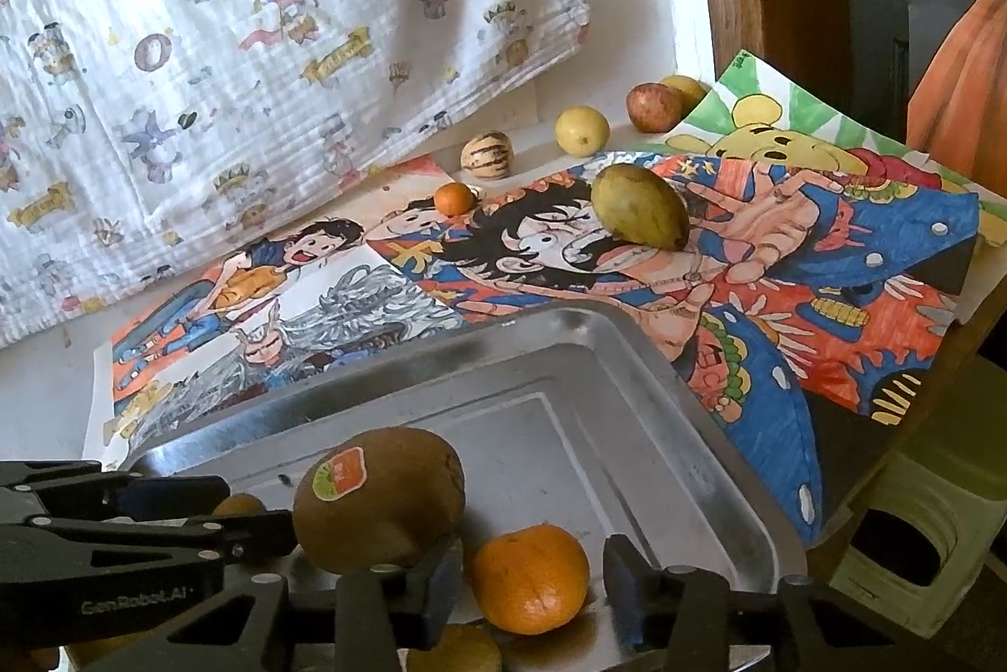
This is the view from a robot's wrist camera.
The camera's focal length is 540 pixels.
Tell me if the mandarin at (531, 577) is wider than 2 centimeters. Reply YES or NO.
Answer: YES
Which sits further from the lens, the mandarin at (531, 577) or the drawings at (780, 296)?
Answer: the drawings
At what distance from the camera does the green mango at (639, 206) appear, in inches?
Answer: 13 inches
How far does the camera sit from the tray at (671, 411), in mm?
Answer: 215 millimeters
